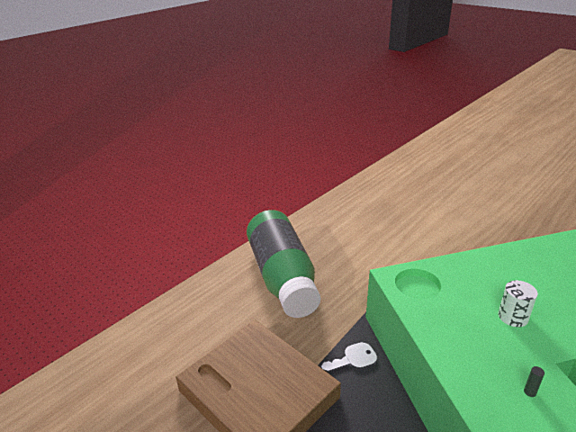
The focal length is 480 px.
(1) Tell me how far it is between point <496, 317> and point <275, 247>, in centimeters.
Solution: 17
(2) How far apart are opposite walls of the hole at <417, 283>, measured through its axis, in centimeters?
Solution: 3
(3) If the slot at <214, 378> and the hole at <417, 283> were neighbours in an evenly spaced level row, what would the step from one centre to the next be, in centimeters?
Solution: 15
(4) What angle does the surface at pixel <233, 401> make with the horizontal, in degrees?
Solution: 0
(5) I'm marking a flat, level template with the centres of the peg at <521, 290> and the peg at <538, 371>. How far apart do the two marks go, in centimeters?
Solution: 6
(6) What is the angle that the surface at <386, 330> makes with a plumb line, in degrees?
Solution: 0
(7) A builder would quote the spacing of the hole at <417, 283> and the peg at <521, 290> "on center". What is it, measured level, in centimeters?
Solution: 6
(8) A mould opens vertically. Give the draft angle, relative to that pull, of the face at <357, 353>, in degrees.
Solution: 90
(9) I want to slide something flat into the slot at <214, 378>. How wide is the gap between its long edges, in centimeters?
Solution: 1
